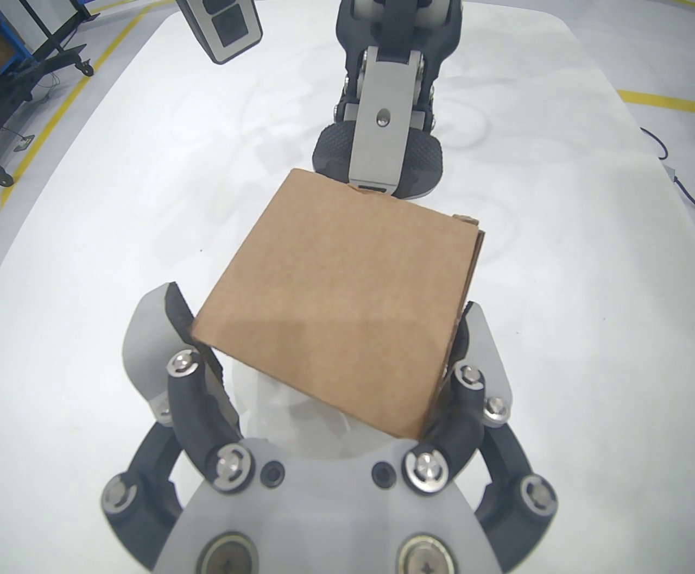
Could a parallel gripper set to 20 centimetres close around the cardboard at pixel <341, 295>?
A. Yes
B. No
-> A.
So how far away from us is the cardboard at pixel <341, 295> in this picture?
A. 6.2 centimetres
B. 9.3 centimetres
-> B.
